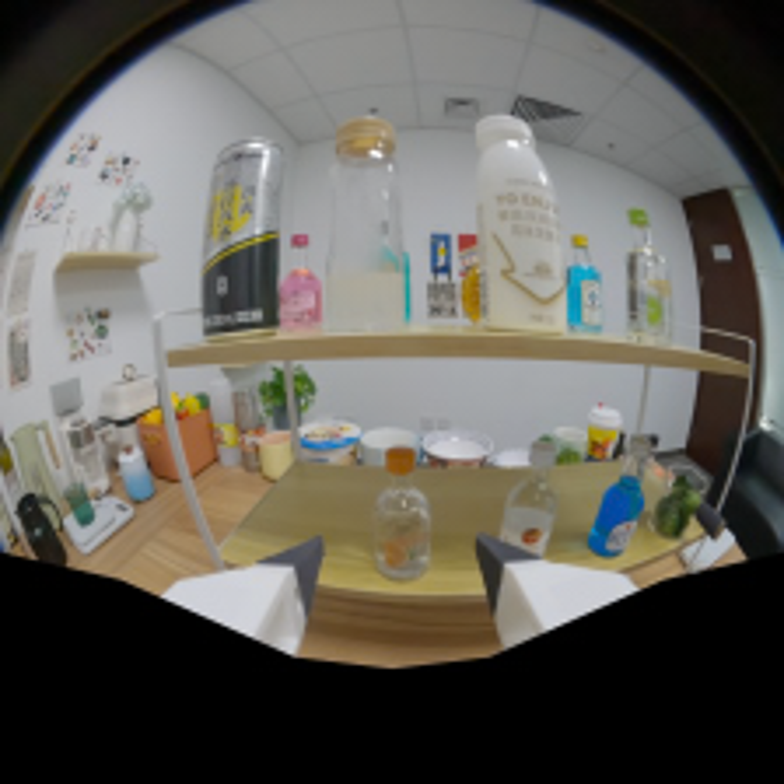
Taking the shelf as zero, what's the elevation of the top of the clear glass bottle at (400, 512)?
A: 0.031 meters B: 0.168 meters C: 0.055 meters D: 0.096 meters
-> D
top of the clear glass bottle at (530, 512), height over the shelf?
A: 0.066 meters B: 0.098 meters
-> B
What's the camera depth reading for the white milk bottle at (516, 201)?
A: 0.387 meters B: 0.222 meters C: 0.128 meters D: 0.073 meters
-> C
